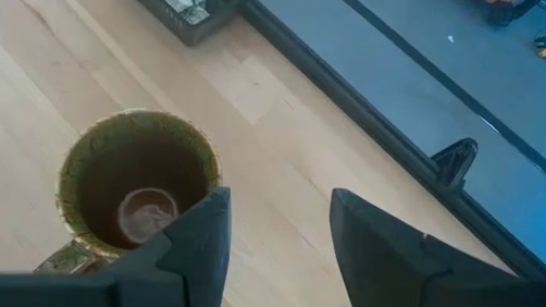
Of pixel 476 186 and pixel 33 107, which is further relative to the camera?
pixel 476 186

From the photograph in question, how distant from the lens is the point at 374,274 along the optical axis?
0.081m

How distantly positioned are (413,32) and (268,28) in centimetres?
166.4

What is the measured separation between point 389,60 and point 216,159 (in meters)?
1.656

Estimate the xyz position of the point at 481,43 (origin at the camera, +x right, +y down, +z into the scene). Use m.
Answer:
(1.112, -0.593, 1.961)

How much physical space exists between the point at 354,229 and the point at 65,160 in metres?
0.186

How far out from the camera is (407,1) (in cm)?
193.1

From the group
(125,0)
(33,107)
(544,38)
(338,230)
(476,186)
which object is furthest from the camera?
(544,38)

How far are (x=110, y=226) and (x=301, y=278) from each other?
176 millimetres

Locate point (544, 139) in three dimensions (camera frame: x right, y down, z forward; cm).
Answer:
(130.6, -6.6, 179.7)

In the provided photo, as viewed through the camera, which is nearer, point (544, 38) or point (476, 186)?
point (476, 186)

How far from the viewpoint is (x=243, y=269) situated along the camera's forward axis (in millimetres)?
320

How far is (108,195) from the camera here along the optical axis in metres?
0.267

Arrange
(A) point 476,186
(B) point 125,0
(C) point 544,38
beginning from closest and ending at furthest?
(B) point 125,0 < (A) point 476,186 < (C) point 544,38

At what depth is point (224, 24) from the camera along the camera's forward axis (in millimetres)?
418

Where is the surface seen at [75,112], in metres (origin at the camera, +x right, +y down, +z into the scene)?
(-0.194, -0.040, 0.330)

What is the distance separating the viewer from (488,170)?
1614mm

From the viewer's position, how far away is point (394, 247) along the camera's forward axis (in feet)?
0.238

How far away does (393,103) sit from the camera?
1.607 m

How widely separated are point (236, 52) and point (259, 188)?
167 mm

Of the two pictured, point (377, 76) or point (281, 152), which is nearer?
point (281, 152)

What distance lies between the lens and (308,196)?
366mm

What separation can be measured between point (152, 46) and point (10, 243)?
238mm
